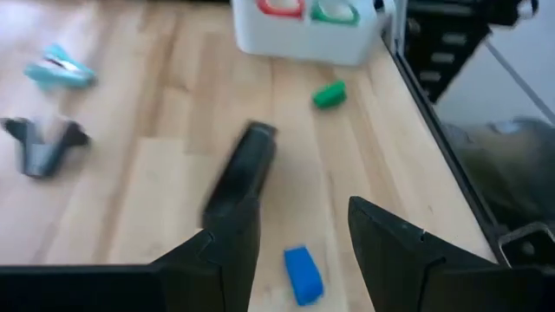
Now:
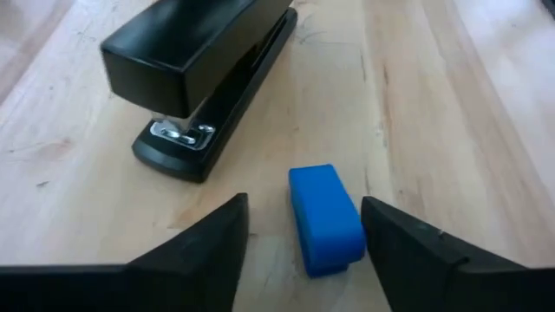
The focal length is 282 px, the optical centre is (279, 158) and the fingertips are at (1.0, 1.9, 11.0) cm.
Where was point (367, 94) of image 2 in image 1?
[321, 193]
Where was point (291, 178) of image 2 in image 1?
[285, 256]
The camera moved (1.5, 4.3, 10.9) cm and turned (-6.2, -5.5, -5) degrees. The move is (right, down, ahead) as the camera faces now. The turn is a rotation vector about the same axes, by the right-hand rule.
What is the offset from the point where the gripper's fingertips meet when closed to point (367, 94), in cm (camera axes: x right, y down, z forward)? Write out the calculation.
Match in image 1: (321, 193)
Lens distortion: small
Without the rotation = (321, 193) rotated by (6.2, 5.5, 5) degrees = (347, 167)
Shift in y = 167 - 94 = 73 px
Pixels from centre = 167 - 158 = 9 px
Depth = (focal length * move down - pixels from centre * move ahead) / shift = (282 * 4.3 - 9 * 10.9) / 73 = (1212.6 - 98.1) / 73 = 1114.5 / 73 = 15.3 cm
Right of the camera = (x - centre x) * depth / focal length = (367 - 279) * 15.3 / 282 = 4.8 cm
Down from the camera = (y - centre y) * depth / focal length = (94 - 158) * 15.3 / 282 = -3.5 cm
From the fingertips = (right, down, depth) - fingertips = (4.8, -3.5, 15.3) - (1.0, 1.9, 11.0) = (3.8, -5.4, 4.3) cm
Between the fingers? no
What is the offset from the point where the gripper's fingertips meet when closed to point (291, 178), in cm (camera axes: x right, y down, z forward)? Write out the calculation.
Match in image 1: (285, 256)
Lens distortion: small
Without the rotation = (285, 256) rotated by (6.2, 5.5, 5) degrees = (305, 225)
Shift in y = 225 - 178 = 47 px
Pixels from centre = 225 - 158 = 67 px
Depth = (focal length * move down - pixels from centre * move ahead) / shift = (282 * 4.3 - 67 * 10.9) / 47 = (1212.6 - 730.3) / 47 = 482.3 / 47 = 10.3 cm
Right of the camera = (x - centre x) * depth / focal length = (291 - 279) * 10.3 / 282 = 0.4 cm
Down from the camera = (y - centre y) * depth / focal length = (178 - 158) * 10.3 / 282 = 0.7 cm
From the fingertips = (right, down, depth) - fingertips = (0.4, 0.7, 10.3) - (1.0, 1.9, 11.0) = (-0.6, -1.2, -0.7) cm
Between the fingers? maybe
